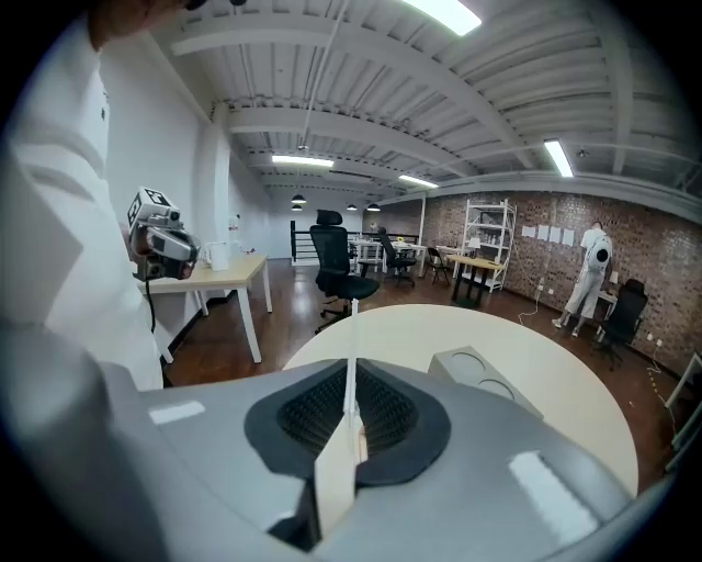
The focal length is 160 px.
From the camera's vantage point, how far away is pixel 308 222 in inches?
235.41

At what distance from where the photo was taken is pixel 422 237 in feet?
18.208

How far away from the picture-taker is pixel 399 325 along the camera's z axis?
0.578m

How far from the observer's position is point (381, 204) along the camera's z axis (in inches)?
277.61

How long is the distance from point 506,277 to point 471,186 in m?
2.530

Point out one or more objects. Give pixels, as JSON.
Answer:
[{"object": "card", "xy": [351, 363]}]

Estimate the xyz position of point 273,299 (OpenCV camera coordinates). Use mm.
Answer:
(-1264, 305, 2473)

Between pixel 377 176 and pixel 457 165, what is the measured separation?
2.288m

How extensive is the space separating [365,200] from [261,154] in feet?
13.724

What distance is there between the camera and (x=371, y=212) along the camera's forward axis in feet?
22.794

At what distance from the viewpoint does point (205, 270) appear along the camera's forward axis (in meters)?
1.119

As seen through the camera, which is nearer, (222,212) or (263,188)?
(222,212)

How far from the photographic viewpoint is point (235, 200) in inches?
112.37

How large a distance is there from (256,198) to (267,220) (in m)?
1.390

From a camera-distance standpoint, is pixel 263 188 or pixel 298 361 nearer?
pixel 298 361

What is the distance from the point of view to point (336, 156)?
3791 millimetres

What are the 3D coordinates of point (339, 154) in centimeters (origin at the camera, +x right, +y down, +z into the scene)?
(-35.5, -324.7, 366.9)

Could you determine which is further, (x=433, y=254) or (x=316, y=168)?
(x=316, y=168)
